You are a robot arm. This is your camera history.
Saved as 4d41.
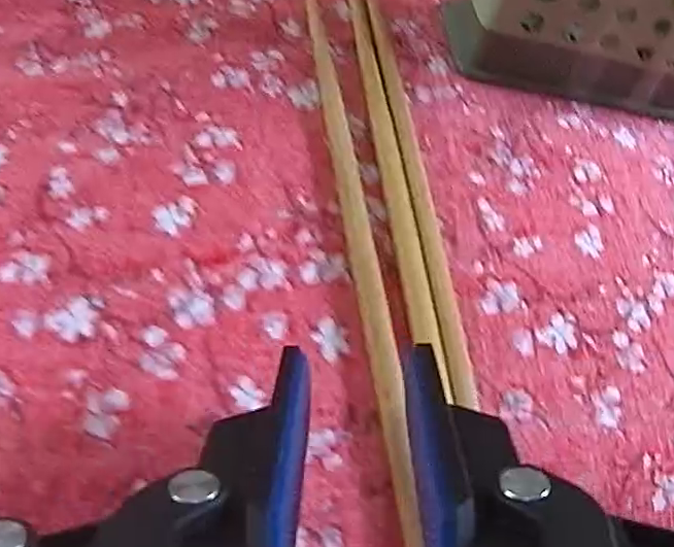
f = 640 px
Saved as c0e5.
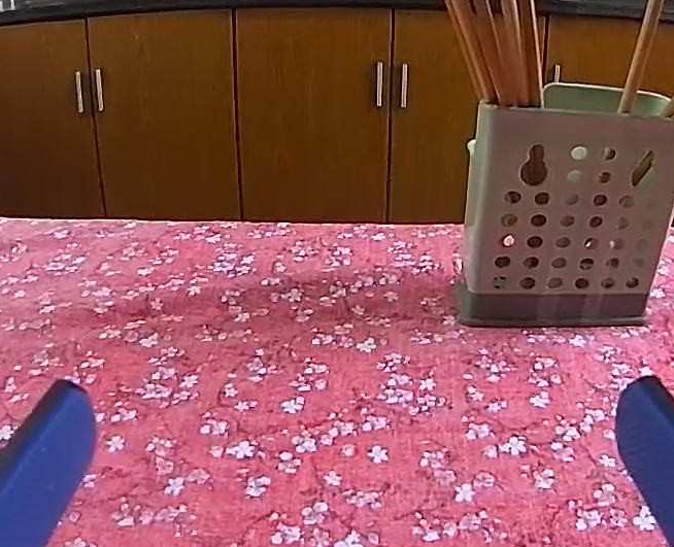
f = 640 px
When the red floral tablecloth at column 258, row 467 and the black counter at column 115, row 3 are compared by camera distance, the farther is the black counter.
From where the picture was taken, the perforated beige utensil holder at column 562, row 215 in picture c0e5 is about 0.36 metres away.
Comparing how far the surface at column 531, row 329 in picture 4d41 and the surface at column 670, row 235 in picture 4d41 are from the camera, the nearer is the surface at column 531, row 329 in picture 4d41.
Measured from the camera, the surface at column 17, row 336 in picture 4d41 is 0.14 metres away.
